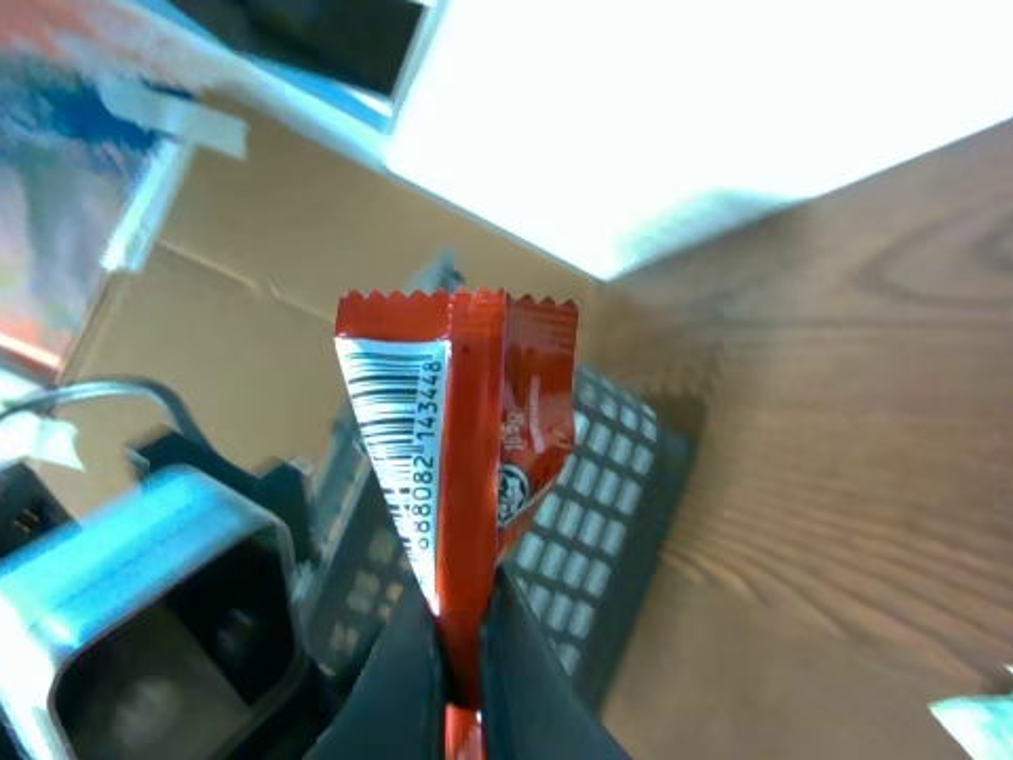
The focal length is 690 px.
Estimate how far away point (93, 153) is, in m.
0.93
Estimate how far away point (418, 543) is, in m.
0.08
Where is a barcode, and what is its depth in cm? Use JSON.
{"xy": [391, 370], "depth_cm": 8.9}
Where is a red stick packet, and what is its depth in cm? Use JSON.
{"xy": [456, 357], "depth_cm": 8.6}
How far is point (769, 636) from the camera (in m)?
0.44
